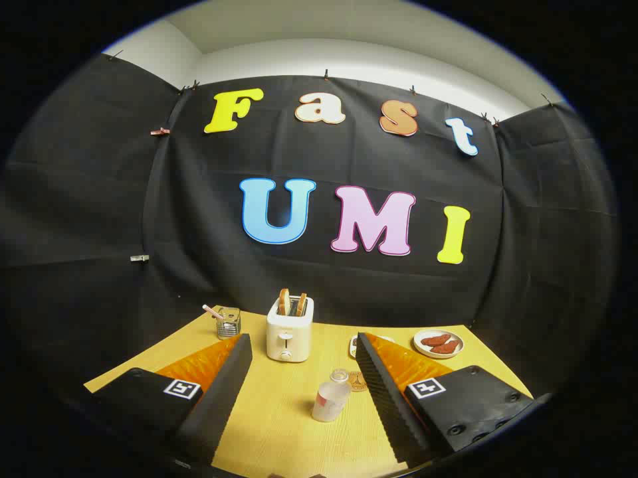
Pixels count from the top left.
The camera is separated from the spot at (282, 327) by 0.473 m.
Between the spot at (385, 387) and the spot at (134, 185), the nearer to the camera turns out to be the spot at (385, 387).
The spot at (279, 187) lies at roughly 0.829 m from the camera.
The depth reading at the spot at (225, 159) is 0.812 m.
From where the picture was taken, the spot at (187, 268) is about 0.795 m away.
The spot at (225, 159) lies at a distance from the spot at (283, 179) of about 0.281 m.
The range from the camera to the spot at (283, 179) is 0.830 m.
